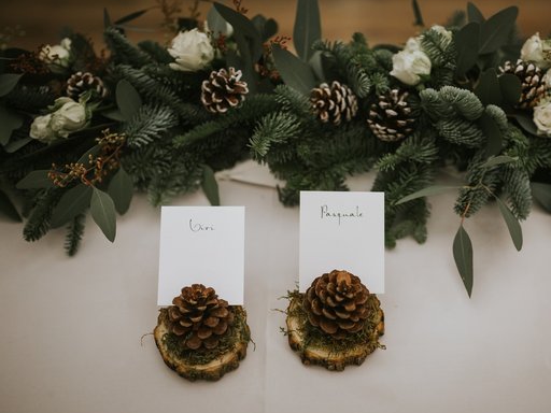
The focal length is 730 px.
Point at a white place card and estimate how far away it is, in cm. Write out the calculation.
Position in the image: (342, 237)
Opposite edges: (309, 191), (383, 292)
Apparent size = √((383 − 309)² + (292 − 191)²) = 125 px
True size ≈ 10.3 cm
Depth = focal length × true size / apparent size = 730 × 10.3 / 125 = 60.2 cm
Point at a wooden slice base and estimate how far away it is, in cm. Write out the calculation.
Position in the image: (329, 345)
Opposite edges: (287, 335), (379, 342)
Apparent size = √((379 − 287)² + (342 − 335)²) = 92 px
True size ≈ 7.5 cm
Depth = focal length × true size / apparent size = 730 × 7.5 / 92 = 59.5 cm
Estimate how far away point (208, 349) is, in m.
0.58
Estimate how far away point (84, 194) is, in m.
0.63
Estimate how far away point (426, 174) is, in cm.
64.5
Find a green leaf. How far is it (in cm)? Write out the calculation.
Position in the image: (464, 258)
Opposite edges: (460, 226), (469, 297)
Apparent size = √((469 − 460)² + (297 − 226)²) = 72 px
True size ≈ 6.0 cm
Depth = focal length × true size / apparent size = 730 × 6.0 / 72 = 60.8 cm
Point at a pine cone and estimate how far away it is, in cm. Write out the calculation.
Position in the image: (199, 316)
Opposite edges: (182, 288), (216, 345)
Apparent size = √((216 − 182)² + (345 − 288)²) = 66 px
True size ≈ 5.2 cm
Depth = focal length × true size / apparent size = 730 × 5.2 / 66 = 57.5 cm
